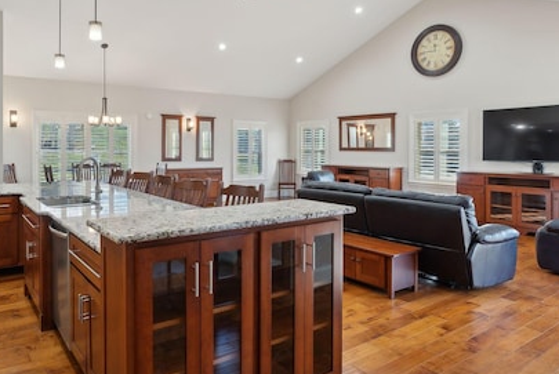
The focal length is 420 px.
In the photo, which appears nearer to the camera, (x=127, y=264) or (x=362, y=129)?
(x=127, y=264)

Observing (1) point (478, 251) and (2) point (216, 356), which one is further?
(1) point (478, 251)

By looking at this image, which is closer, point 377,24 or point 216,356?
point 216,356

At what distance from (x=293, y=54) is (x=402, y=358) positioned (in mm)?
7516

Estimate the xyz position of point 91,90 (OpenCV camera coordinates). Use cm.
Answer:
(-411, -211, 852)

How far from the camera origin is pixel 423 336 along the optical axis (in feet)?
10.9

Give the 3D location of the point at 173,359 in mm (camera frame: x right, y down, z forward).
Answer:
(-447, 707, 1750)

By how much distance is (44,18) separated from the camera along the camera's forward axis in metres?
5.98

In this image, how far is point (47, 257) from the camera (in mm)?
2957

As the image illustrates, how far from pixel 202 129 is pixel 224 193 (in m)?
7.16

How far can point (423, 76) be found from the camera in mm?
8851

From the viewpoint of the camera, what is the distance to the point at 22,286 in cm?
386

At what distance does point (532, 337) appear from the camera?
11.2 ft

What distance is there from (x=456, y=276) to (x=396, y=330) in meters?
1.17

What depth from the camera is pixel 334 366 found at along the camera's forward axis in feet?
7.77

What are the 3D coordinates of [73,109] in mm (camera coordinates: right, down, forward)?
(-4428, -1658, 8364)

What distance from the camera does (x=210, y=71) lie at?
9.08 meters

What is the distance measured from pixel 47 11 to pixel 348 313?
5.97 metres

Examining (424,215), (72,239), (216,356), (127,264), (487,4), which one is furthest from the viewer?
(487,4)

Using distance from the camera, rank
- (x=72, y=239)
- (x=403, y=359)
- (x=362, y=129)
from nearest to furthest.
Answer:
(x=72, y=239) < (x=403, y=359) < (x=362, y=129)

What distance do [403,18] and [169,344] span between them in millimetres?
8933

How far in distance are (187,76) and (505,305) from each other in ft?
24.1

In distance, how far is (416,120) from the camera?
9.05 meters
